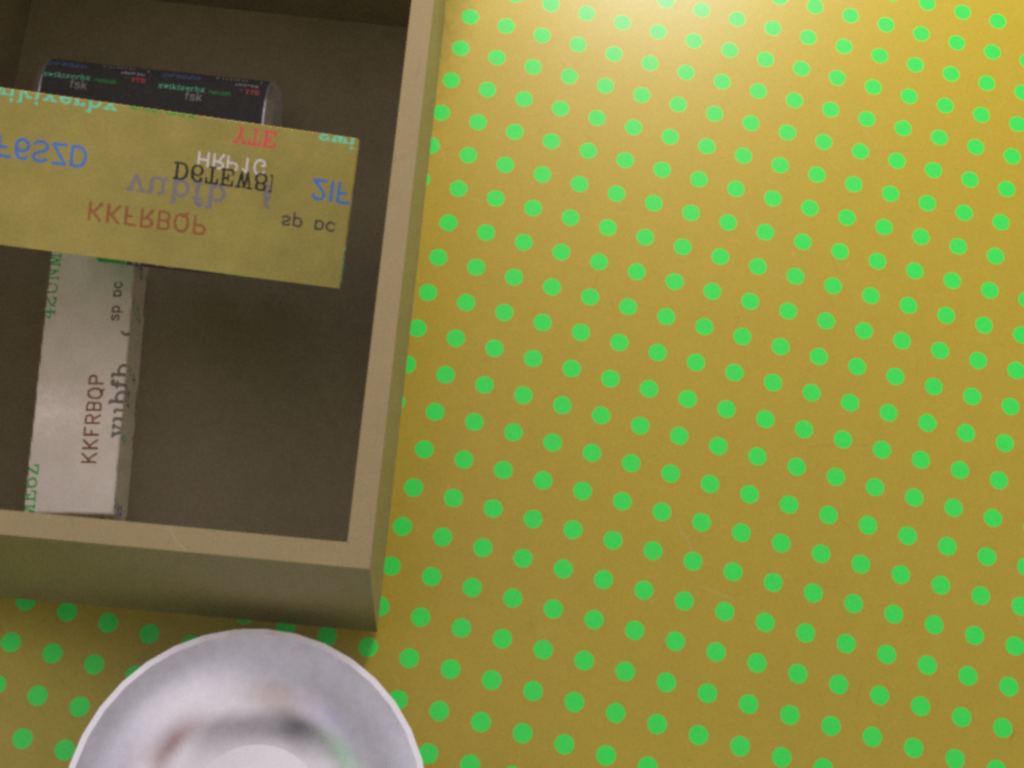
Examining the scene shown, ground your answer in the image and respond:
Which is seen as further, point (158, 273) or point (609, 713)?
point (158, 273)

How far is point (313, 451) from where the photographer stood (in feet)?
2.85

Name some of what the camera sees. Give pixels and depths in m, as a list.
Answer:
- box (87, 389): 0.831 m

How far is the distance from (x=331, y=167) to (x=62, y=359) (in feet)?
0.65

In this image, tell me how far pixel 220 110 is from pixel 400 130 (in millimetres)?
168

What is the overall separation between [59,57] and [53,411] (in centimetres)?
23.8

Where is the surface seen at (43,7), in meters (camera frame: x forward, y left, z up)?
(0.944, 0.283, 0.228)

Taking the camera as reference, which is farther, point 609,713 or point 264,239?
point 609,713

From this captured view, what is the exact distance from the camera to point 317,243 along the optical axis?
75.3cm

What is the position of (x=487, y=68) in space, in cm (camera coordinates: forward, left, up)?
(95.3, 1.5, 19.3)

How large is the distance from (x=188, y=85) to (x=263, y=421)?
0.635ft

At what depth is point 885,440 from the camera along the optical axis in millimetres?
894

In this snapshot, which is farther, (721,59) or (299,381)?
(721,59)

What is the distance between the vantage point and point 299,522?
855 mm

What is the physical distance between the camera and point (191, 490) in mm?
857

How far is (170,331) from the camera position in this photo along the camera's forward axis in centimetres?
88.5

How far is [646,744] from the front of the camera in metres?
0.83

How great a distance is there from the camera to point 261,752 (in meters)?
0.81
